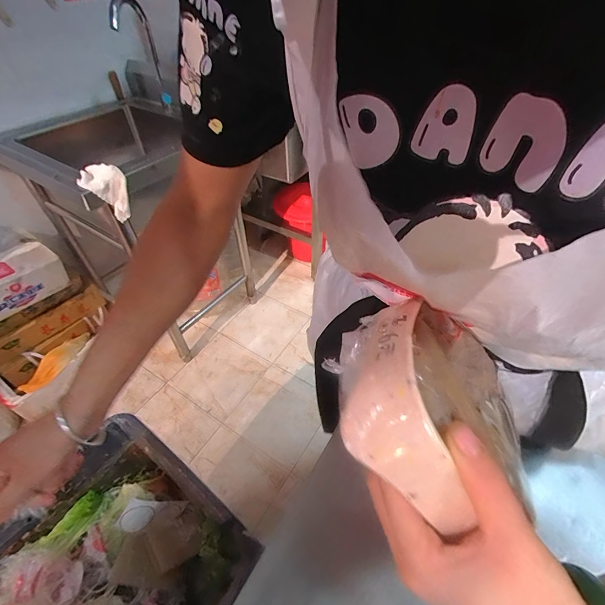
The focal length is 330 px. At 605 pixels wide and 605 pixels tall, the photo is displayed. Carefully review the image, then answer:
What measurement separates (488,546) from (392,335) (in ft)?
0.37

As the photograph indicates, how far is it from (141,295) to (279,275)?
1.35 m

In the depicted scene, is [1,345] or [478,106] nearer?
[478,106]

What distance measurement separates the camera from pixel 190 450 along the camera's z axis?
1082mm

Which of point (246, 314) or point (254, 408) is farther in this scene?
point (246, 314)

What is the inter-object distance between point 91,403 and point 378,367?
0.26 metres

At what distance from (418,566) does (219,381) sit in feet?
3.87

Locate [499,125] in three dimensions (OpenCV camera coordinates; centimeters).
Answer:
(8.4, -7.5, 14.0)

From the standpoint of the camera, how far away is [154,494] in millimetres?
598

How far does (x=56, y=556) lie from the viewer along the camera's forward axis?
49.8 cm

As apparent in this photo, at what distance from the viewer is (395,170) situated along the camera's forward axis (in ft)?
0.57

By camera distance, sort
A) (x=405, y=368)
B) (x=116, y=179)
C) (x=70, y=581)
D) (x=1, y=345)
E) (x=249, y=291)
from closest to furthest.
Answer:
(x=405, y=368) < (x=70, y=581) < (x=116, y=179) < (x=1, y=345) < (x=249, y=291)

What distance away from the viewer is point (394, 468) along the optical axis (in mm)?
163

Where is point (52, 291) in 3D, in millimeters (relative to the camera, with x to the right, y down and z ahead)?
(-815, -35, 1080)

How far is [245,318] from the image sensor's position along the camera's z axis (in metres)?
1.49

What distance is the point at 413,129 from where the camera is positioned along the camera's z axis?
0.16m

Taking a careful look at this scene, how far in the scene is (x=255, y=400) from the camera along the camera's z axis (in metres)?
1.23

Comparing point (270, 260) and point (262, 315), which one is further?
point (270, 260)

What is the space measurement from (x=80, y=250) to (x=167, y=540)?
1086 mm

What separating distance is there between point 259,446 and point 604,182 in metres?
1.16

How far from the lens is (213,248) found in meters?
0.34

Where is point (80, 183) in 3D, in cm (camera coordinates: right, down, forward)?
(-50.4, -27.0, 75.1)

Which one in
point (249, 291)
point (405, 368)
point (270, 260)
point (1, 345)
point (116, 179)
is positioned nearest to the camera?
point (405, 368)
